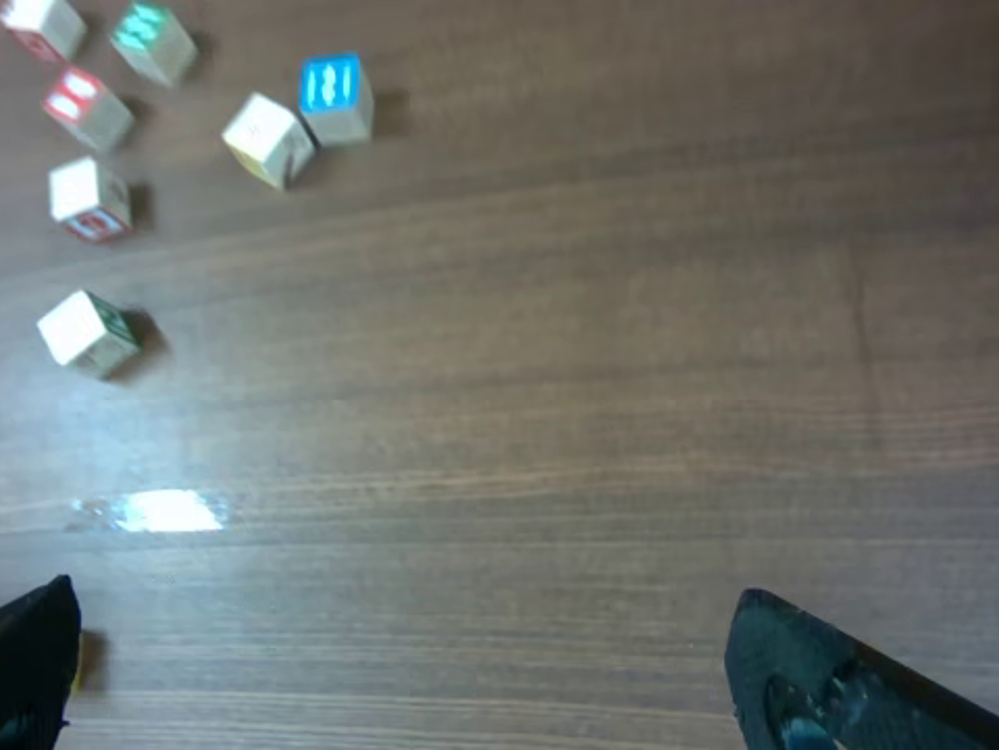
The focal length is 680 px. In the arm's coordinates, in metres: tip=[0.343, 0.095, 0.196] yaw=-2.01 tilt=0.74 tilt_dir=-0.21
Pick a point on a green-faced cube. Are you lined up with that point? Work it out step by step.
Green-faced cube: pixel (152, 42)
Going straight down, the gripper lands at: (505, 591)
Error right in the picture ≈ -0.189 m
Error up in the picture ≈ 0.301 m
Picture right, in the arm's axes = (cos(yaw), sin(yaw)) = (cos(-2.01), sin(-2.01)) = (-0.425, -0.905)
Picture up, in the arm's axes = (-sin(yaw), cos(yaw)) = (0.905, -0.425)
Move = error right · picture right + error up · picture up = -0.189 · (-0.425, -0.905) + 0.301 · (0.905, -0.425) = (0.353, 0.043) m
Goal = tip + move = (0.343, 0.095) + (0.353, 0.043) = (0.696, 0.138) m
Distance to move = √(0.353² + 0.043²) = 0.356 m
Lined up (within 0.02 m)? 0.356 ≥ 0.02, so no
